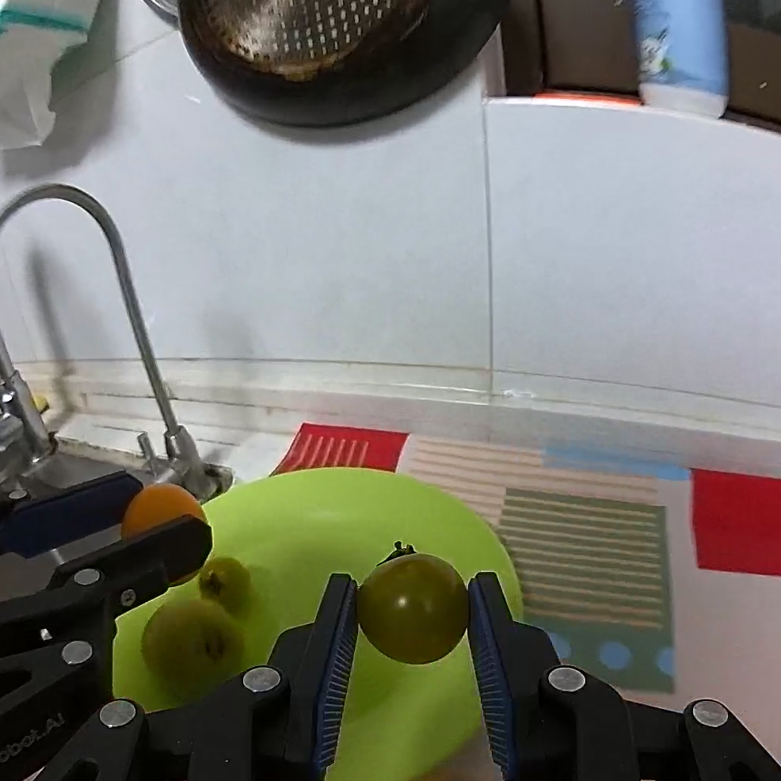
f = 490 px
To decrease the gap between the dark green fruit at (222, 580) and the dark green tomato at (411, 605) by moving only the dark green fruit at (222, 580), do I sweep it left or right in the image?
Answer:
right
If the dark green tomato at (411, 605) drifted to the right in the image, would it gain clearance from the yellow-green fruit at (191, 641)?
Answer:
yes
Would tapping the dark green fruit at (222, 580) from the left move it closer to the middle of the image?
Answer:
yes
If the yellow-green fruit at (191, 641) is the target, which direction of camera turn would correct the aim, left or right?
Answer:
left
